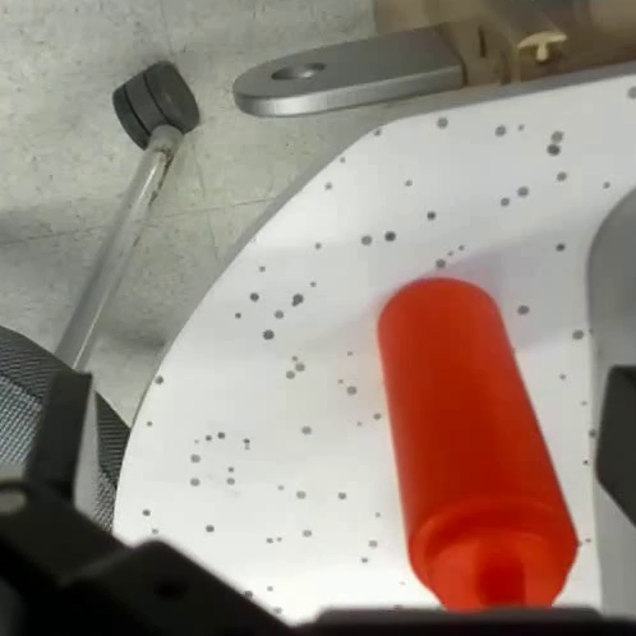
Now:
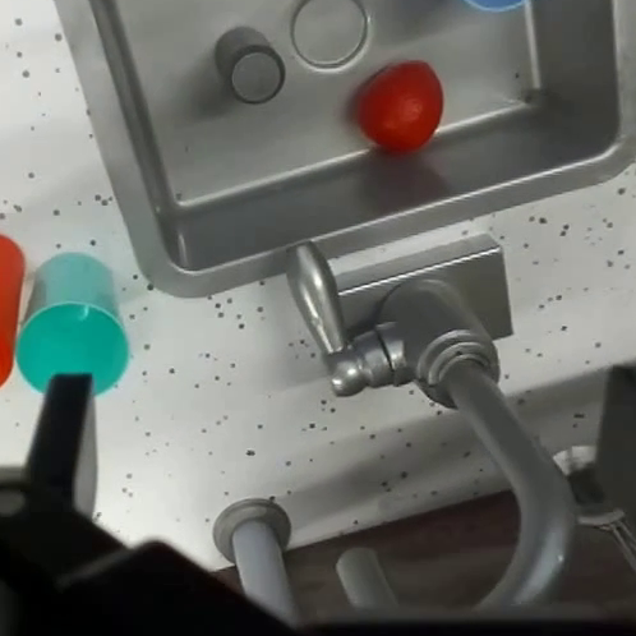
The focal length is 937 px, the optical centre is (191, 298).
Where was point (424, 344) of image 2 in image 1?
out of view
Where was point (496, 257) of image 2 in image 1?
out of view
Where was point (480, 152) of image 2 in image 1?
out of view
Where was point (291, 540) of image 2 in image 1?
out of view
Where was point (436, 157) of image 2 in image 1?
out of view
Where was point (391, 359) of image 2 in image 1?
out of view
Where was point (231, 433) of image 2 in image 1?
out of view
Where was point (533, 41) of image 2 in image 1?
out of view
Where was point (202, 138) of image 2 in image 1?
out of view
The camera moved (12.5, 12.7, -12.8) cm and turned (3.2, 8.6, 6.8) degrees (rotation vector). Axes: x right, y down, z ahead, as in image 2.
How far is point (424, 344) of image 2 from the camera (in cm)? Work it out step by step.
Same point in image 1: out of view, so can't triangulate
Depth by eye ≈ 41.1 cm
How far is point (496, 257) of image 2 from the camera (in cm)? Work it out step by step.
Same point in image 1: out of view, so can't triangulate
Depth by eye ≈ 45.1 cm
